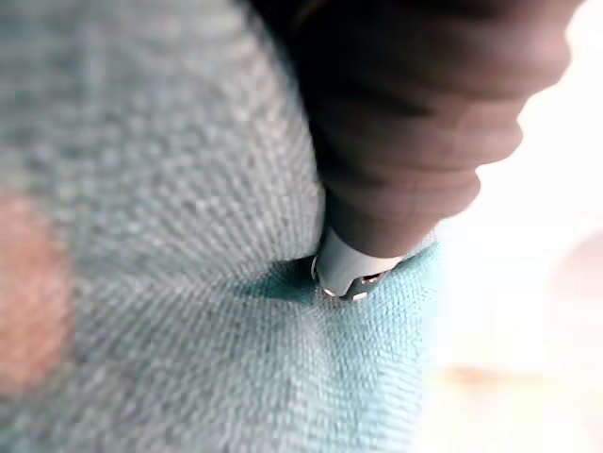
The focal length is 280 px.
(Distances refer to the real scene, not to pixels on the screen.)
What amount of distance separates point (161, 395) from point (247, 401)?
0.023 m

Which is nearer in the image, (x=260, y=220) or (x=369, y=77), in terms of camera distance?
(x=369, y=77)

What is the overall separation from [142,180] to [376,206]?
0.202 ft

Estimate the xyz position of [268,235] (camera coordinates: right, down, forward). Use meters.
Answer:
(-0.013, 0.000, 0.090)

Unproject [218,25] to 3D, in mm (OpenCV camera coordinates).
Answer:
(-18, -41, 57)

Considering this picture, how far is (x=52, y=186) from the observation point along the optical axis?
0.066 metres

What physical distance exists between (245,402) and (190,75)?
81 millimetres

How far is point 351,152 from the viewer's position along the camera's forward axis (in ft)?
0.231

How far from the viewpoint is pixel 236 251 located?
92mm

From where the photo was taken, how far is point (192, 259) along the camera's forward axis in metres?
0.091

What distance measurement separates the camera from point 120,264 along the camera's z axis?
84 mm

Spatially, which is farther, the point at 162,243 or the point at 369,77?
the point at 162,243

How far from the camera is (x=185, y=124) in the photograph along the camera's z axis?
0.208 ft

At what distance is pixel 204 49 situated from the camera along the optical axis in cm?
6.4

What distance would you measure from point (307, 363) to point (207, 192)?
0.189 feet

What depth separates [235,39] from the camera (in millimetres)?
68

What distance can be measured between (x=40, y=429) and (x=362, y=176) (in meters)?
0.096

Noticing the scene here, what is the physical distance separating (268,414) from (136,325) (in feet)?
0.147

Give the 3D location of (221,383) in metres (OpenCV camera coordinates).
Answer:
(-0.023, 0.039, 0.075)

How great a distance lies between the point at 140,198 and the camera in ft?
0.248
